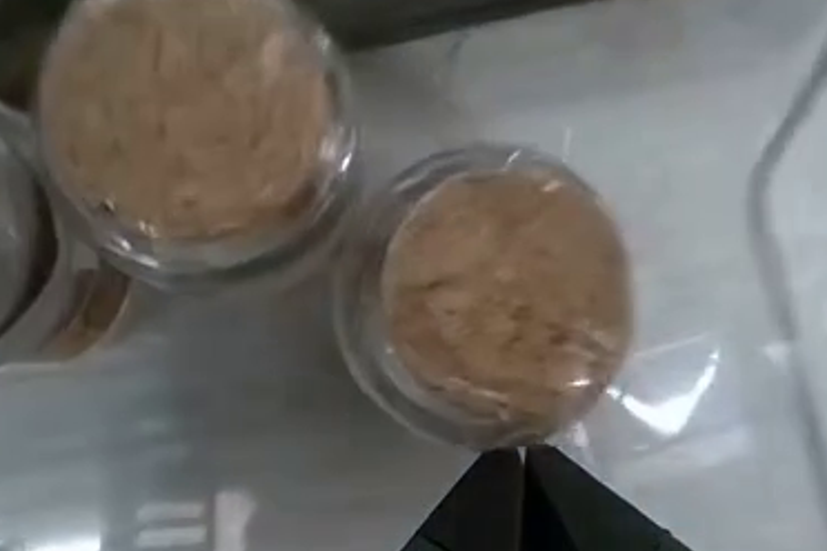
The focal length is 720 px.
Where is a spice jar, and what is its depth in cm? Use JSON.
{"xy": [483, 267], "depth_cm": 8.7}
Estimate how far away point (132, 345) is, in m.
0.141
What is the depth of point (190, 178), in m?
0.080
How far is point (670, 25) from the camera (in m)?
0.155
